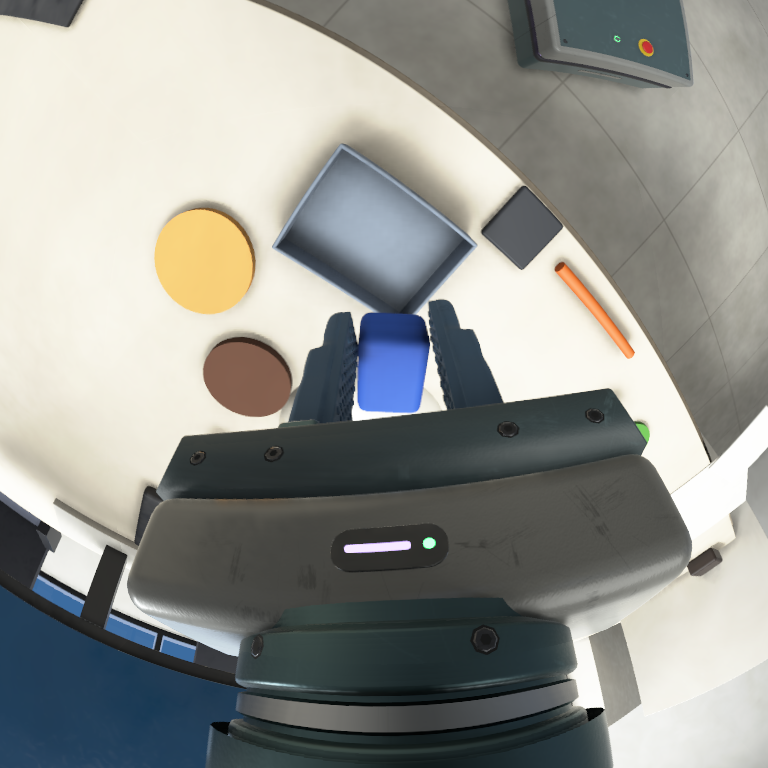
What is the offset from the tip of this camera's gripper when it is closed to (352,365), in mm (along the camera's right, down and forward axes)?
(-16, 20, -18)

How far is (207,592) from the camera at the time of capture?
0.160 ft

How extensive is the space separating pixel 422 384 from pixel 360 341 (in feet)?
0.120

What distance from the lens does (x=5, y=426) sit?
0.401 metres

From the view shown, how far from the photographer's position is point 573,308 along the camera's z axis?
0.304 m

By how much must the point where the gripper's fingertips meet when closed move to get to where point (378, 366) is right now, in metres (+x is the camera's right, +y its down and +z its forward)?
(-0.006, 0.019, -0.003)

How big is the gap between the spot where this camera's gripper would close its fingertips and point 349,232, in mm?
133

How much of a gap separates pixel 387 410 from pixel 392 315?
0.046m

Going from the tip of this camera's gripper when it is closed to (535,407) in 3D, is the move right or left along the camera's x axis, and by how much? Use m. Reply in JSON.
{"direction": "right", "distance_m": 0.030}

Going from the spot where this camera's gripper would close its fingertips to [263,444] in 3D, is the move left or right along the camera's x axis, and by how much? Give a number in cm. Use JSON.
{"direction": "left", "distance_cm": 3.1}

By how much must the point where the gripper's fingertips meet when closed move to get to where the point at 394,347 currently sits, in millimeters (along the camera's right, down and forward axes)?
(1, 11, -9)

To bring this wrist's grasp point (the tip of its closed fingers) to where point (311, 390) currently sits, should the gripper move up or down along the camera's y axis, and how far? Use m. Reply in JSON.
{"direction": "down", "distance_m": 0.029}

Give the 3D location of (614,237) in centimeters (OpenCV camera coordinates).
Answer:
(77.3, -49.1, 95.5)

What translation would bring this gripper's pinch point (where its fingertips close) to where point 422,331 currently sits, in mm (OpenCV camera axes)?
(14, 4, -4)

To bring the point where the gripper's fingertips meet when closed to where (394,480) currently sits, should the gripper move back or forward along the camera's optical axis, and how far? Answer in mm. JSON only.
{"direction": "back", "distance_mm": 96}

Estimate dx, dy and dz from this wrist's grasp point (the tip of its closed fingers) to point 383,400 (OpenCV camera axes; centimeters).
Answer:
(-0.4, 3.5, 0.9)

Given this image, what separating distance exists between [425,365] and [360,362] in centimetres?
2.9

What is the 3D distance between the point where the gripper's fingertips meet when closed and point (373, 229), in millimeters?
131

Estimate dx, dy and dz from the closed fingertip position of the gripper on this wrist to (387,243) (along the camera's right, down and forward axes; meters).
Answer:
(-0.001, -0.082, 0.101)

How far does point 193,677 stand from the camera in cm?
51.2
